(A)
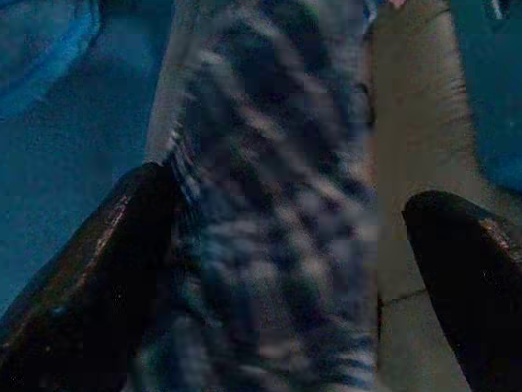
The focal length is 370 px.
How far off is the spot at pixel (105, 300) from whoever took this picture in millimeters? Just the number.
64
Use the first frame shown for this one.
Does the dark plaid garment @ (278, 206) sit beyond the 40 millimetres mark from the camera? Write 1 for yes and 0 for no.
1
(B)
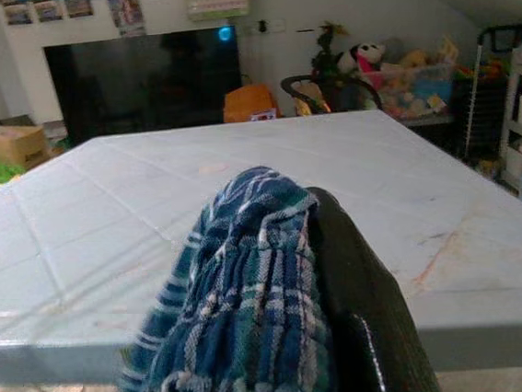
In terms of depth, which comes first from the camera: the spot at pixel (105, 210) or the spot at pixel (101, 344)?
spot at pixel (101, 344)
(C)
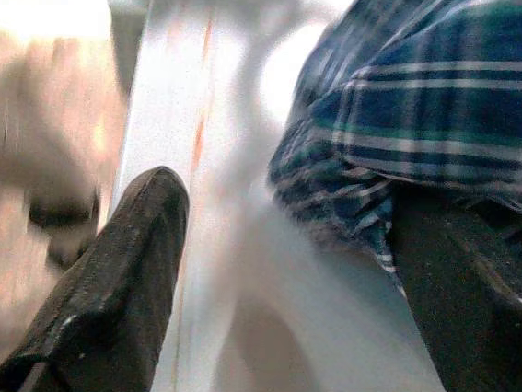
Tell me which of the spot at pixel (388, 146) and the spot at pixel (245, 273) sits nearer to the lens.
spot at pixel (388, 146)
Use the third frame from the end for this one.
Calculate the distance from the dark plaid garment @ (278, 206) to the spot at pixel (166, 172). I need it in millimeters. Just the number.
32
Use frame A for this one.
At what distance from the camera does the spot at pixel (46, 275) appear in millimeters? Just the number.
64
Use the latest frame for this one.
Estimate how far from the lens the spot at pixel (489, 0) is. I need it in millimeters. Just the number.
72
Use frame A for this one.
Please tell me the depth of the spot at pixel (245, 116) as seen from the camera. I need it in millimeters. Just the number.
85
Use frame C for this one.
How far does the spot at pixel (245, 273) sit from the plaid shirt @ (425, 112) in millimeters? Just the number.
101
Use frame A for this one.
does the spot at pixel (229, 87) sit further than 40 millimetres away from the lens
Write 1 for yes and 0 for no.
1
